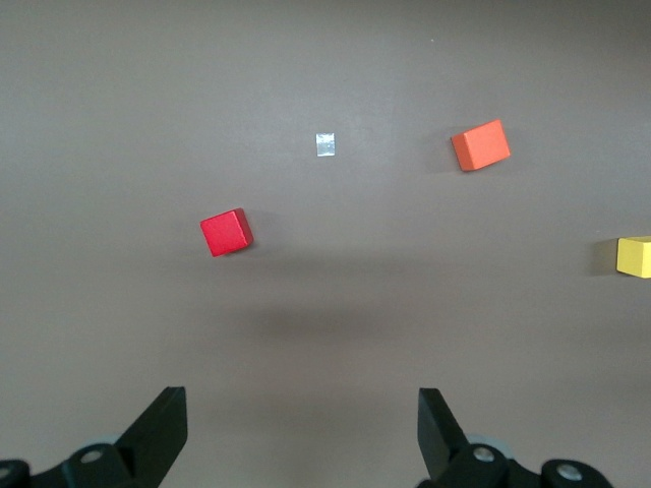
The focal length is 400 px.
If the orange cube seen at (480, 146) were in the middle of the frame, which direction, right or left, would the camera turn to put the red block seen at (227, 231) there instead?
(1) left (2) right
1
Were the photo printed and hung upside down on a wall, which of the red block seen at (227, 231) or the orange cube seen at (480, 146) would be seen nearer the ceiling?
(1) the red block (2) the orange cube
1
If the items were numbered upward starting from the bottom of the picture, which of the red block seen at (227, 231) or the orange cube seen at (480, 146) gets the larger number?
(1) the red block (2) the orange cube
2
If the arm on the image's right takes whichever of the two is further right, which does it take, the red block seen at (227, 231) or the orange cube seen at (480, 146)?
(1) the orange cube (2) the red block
1
